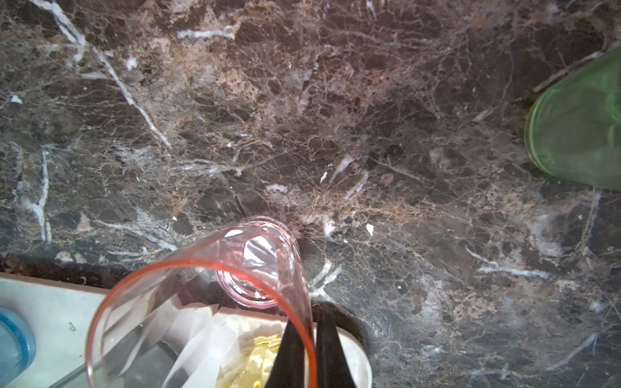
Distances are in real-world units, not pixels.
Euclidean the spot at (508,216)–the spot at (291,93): 174 mm.
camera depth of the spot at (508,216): 153 mm.
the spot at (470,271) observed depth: 160 mm.
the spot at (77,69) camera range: 163 mm.
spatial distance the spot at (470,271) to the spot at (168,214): 233 mm.
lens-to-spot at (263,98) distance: 156 mm.
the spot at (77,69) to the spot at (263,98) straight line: 143 mm.
